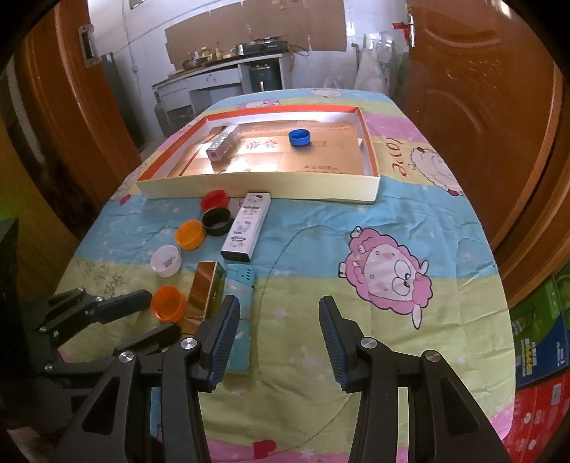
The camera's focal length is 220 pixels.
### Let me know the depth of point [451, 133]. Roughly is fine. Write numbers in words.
four hundred eighty-five millimetres

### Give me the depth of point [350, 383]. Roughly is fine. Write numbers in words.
sixty-four millimetres

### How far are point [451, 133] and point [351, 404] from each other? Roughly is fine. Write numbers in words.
seven hundred eighty-five millimetres

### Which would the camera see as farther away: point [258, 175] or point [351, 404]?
point [258, 175]

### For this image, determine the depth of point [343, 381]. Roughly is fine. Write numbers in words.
sixty-seven millimetres

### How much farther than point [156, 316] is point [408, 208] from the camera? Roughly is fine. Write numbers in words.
forty-seven millimetres

